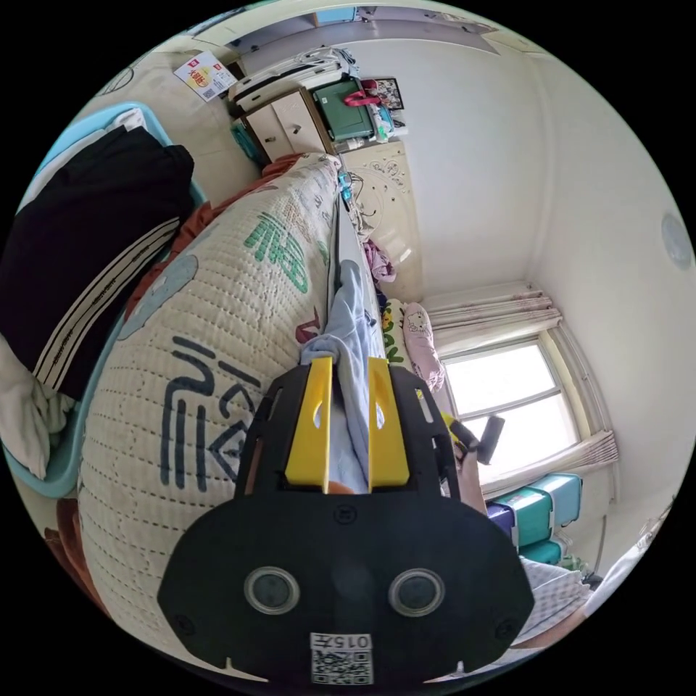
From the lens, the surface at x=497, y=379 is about 190.6 cm away.
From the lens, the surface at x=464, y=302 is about 216.4 cm away.
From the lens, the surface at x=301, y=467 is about 6.3 cm away.
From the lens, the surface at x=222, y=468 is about 7.3 cm away.
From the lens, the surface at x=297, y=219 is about 26.4 cm away.
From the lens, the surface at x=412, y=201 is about 146.2 cm away.
